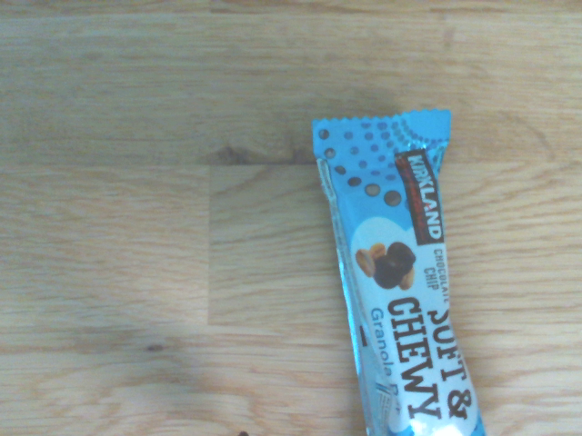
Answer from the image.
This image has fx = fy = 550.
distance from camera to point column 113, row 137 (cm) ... 19.0
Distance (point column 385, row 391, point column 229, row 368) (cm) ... 5.1
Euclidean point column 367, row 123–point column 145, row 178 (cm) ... 7.7
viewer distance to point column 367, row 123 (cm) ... 17.8
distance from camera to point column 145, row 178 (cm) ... 18.9
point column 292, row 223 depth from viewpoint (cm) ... 18.8
